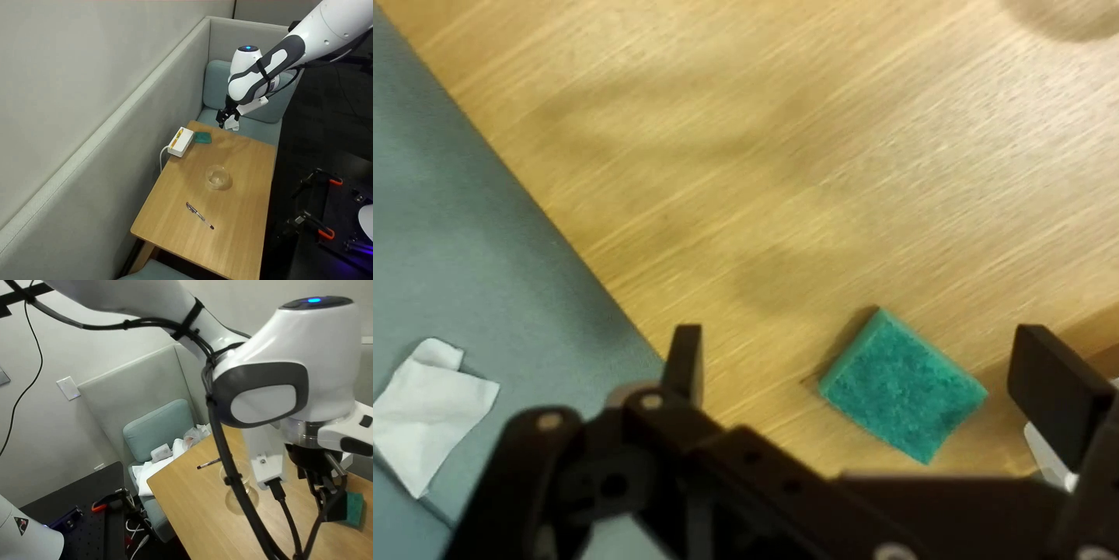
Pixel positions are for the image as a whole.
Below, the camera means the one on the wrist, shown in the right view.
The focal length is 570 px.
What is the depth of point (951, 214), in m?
0.319
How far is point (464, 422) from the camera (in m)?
0.639
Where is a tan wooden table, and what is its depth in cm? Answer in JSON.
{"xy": [712, 195], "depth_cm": 31.0}
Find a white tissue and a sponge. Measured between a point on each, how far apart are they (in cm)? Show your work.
White tissue: pixel (429, 413), depth: about 63.1 cm
Sponge: pixel (903, 389), depth: about 34.0 cm
Gap across the image: about 45.3 cm
Depth gap = 63.1 - 34.0 = 29.1 cm
Distance = sqrt(gap across the image^2 + depth gap^2) = sqrt(45.3^2 + 29.1^2) = 53.8 cm
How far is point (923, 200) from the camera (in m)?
0.316
